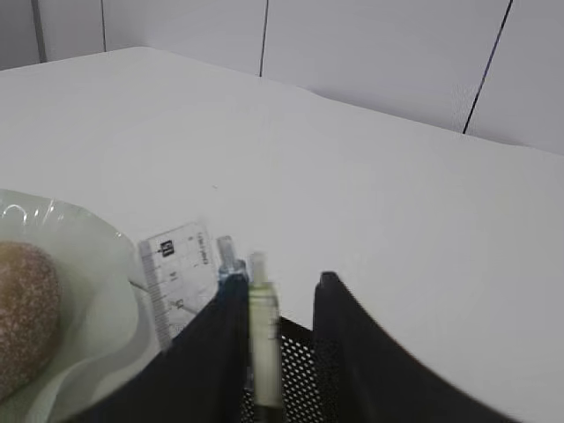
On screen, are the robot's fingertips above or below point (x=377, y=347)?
The robot's fingertips appear above point (x=377, y=347) in the image.

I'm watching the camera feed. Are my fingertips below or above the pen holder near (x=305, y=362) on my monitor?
In the picture, the fingertips are above the pen holder near (x=305, y=362).

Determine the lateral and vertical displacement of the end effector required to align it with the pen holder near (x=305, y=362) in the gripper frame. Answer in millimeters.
To center the pen holder near (x=305, y=362) on the tool axis, the gripper moves 10mm right and 56mm down.

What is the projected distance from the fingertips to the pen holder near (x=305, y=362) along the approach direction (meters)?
0.027m in the pointing direction.

